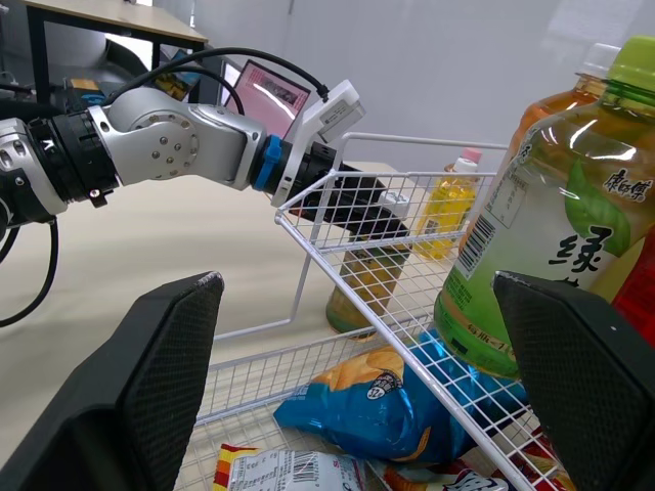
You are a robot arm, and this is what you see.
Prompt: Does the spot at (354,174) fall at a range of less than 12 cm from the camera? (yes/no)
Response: no

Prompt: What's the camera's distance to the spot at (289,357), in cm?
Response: 36.1

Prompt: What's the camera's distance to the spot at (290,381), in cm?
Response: 33.9

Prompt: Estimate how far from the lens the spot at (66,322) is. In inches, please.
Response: 12.9

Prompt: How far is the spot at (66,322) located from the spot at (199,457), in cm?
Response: 16.5

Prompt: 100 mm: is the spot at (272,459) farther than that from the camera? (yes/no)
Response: yes

